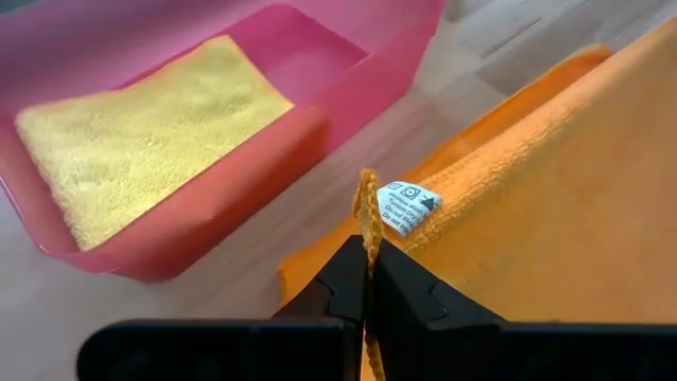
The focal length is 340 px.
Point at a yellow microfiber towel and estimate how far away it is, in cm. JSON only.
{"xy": [121, 143], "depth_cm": 21.4}
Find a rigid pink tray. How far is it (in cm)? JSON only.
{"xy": [336, 51], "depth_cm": 29.6}
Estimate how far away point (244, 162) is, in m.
0.168
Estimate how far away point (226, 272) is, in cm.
19.9
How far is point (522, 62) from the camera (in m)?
0.291
